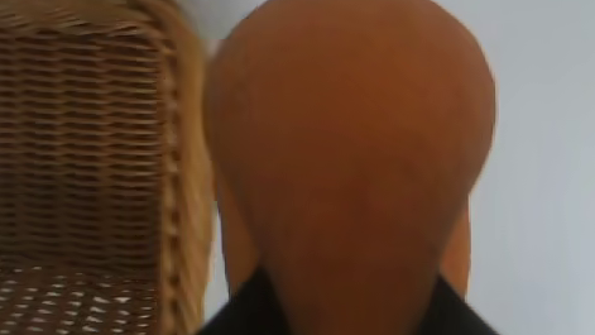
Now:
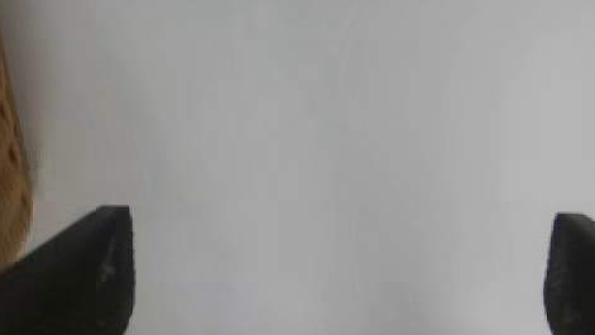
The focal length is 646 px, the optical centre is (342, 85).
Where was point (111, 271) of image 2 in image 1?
on the gripper
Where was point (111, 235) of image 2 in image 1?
on the gripper
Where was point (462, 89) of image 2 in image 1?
out of view
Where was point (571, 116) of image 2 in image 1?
out of view
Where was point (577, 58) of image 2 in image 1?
out of view
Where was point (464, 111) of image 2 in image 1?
out of view
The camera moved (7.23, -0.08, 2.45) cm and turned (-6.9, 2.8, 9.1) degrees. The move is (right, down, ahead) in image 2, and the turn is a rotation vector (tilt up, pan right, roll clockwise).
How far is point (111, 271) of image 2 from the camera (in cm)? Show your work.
In image 1: it moves with the camera, so can't triangulate
Estimated depth: about 10.9 cm
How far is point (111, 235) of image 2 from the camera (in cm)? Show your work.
In image 1: it moves with the camera, so can't triangulate
Estimated depth: about 10.8 cm
